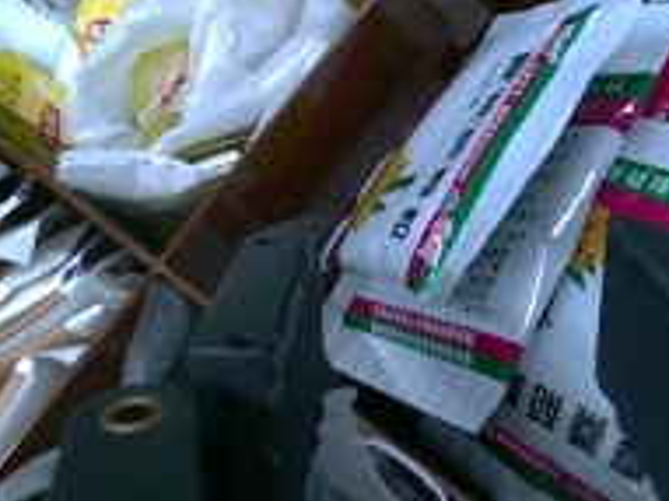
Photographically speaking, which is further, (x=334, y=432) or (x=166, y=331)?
(x=166, y=331)

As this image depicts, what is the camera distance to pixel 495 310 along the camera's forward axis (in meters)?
0.137

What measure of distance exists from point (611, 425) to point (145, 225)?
4.20 inches

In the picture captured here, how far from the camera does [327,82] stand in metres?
0.159

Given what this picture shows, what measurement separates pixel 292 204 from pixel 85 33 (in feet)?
0.240

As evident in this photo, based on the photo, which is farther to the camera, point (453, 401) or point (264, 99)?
point (264, 99)

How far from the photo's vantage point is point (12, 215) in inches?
7.20

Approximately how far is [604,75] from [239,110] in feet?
0.247

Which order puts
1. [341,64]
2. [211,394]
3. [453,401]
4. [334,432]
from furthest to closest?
[341,64], [453,401], [334,432], [211,394]

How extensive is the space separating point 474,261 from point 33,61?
120 mm

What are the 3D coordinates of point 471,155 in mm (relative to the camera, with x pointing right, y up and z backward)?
(27, 19, -150)

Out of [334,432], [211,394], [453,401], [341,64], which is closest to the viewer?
[211,394]

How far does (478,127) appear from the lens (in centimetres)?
15.4

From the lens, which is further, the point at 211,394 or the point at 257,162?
the point at 257,162

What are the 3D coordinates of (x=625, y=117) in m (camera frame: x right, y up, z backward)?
(0.055, 0.025, -0.139)

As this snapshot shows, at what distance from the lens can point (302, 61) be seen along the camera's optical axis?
0.158 meters

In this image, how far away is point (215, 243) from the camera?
0.510 feet

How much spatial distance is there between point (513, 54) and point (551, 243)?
0.051 m

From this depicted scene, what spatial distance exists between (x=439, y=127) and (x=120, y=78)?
0.233ft

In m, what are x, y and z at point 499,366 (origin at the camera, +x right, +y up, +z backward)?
(0.029, -0.021, -0.134)

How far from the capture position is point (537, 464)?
0.136m

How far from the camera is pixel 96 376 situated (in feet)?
0.482

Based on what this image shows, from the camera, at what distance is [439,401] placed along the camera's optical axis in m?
0.140
